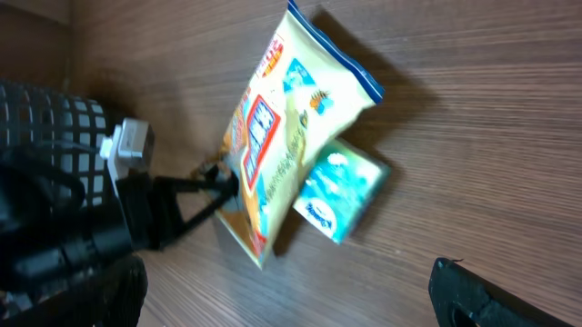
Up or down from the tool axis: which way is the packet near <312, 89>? up
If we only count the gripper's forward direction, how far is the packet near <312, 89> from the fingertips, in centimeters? 16.0 cm
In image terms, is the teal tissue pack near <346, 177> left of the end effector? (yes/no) no
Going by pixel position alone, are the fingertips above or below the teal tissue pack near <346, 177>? below
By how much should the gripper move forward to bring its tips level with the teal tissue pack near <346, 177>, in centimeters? 13.6 cm
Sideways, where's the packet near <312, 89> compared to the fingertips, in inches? right by 0.7 in
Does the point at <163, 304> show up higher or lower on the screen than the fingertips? lower
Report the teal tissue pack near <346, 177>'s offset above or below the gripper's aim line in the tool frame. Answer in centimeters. down by 3.6 cm
